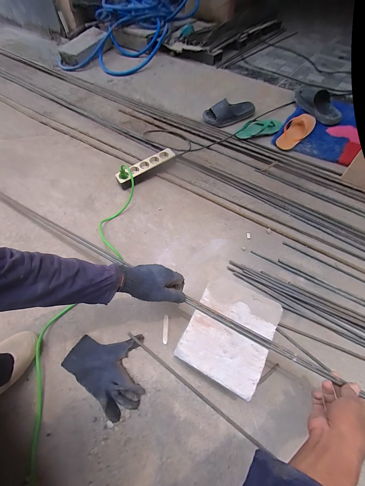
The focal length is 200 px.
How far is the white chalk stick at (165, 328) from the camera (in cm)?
49.8
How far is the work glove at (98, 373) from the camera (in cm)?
44.7
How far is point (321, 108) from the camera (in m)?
0.952
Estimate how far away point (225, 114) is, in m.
0.967
